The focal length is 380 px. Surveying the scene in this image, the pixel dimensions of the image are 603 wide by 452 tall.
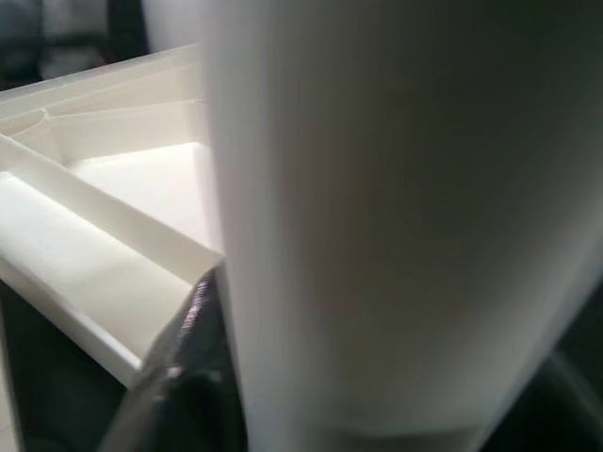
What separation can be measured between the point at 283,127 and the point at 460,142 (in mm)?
29

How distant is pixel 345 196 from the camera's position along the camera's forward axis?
59 millimetres

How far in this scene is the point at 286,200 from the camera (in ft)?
0.216

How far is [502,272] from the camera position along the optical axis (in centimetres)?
6.4

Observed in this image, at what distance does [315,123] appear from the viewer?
61mm

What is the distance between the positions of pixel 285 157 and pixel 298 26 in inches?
0.83

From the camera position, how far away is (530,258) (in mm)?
67

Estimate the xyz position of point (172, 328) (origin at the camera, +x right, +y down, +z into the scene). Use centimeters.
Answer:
(-2.1, 1.7, 6.1)

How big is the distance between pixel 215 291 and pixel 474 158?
0.045 metres

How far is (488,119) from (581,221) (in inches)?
1.45

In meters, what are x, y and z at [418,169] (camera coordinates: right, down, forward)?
(0.017, -0.007, 0.056)

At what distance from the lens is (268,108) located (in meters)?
0.070

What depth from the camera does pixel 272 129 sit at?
68mm

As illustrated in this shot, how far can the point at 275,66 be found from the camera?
67 millimetres

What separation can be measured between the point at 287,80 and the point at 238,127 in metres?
0.022

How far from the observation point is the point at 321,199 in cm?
6.1

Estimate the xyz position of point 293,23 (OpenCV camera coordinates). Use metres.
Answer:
(-0.001, -0.032, 0.062)

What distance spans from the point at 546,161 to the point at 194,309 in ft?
0.198
